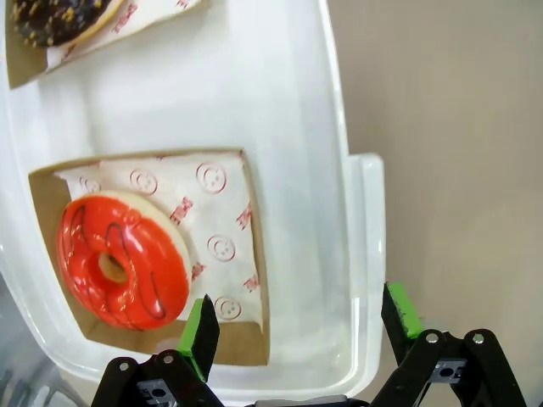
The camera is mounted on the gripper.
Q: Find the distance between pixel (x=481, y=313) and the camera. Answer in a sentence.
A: The image puts pixel (x=481, y=313) at a depth of 18.8 cm.
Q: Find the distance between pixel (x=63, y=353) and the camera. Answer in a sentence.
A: The image puts pixel (x=63, y=353) at a depth of 23.0 cm.
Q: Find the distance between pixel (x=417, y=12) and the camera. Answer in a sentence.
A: The image puts pixel (x=417, y=12) at a depth of 13.1 cm.
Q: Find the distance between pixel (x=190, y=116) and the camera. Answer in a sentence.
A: The image puts pixel (x=190, y=116) at a depth of 15.6 cm.
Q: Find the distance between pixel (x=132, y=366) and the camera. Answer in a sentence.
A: The image puts pixel (x=132, y=366) at a depth of 8.9 cm.
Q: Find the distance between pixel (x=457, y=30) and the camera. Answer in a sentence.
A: The image puts pixel (x=457, y=30) at a depth of 13.0 cm.
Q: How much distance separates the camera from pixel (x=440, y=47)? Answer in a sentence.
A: From the lens, pixel (x=440, y=47) is about 13.6 cm away.
